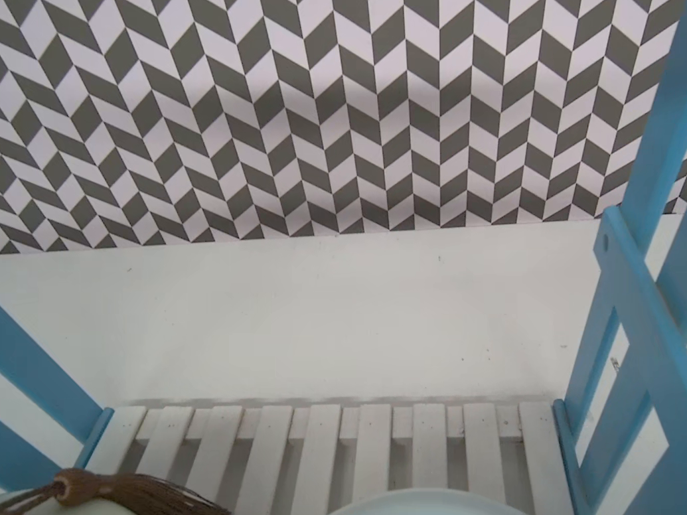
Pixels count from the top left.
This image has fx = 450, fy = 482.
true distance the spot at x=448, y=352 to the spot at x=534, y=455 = 8.8 centimetres.
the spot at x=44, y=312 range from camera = 38.9 centimetres.
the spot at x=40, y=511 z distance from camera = 14.7 centimetres.
